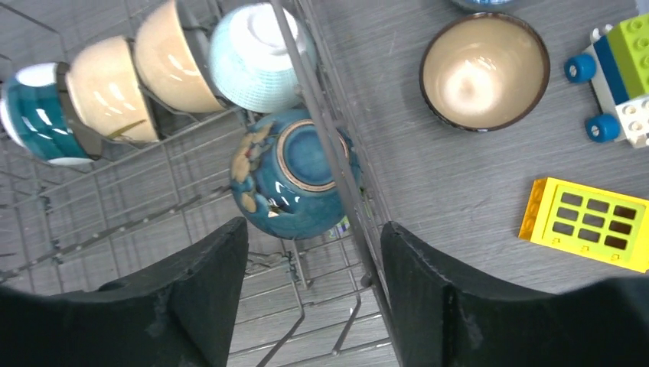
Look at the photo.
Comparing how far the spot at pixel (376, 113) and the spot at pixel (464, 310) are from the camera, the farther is the spot at pixel (376, 113).
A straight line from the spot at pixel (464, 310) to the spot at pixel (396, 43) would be 0.371 m long.
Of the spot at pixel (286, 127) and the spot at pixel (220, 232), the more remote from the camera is the spot at pixel (286, 127).
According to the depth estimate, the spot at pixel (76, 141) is 0.341 m from the camera.
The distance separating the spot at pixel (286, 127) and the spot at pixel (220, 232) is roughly 0.156 m.
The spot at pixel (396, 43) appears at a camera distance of 0.379 m.
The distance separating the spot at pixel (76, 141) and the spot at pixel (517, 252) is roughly 0.474 m.
